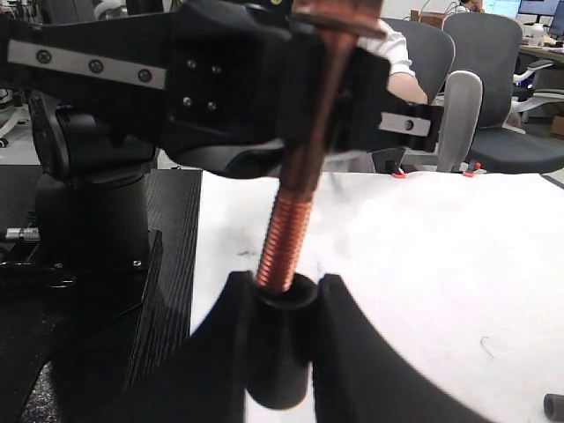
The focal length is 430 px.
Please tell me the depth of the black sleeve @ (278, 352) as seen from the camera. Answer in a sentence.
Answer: The camera is 11.0 cm from the black sleeve @ (278, 352).
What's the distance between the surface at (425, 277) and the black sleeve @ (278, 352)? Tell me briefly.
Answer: 38.4 cm
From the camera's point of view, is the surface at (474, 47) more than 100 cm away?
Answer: Yes
